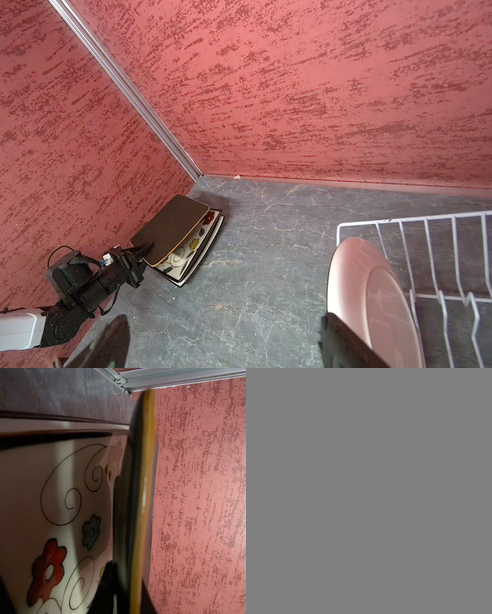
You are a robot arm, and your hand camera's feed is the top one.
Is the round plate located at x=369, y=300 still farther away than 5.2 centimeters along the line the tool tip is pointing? yes
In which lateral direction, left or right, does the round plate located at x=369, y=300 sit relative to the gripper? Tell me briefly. With the gripper as reference, the round plate located at x=369, y=300 sits to the right.
